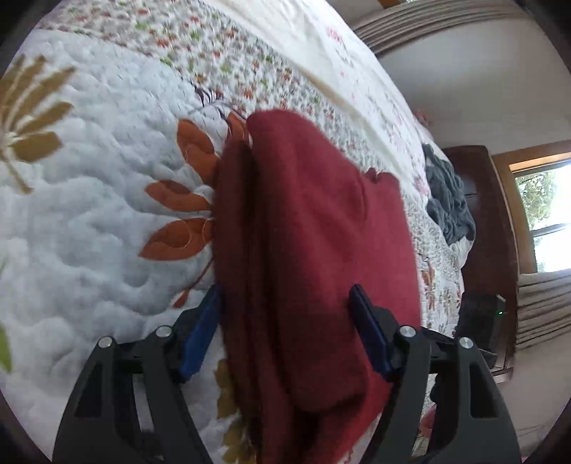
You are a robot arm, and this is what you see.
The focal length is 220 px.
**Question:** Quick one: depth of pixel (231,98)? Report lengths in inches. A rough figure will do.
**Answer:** 6 inches

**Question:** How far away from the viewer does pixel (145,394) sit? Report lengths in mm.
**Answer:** 66 millimeters

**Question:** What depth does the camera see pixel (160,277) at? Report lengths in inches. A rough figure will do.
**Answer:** 4 inches

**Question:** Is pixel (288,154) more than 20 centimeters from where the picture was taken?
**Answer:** nope

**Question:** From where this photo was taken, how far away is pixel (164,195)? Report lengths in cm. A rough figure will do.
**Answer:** 10 centimeters

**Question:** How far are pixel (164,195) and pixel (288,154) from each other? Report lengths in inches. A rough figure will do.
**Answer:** 3 inches

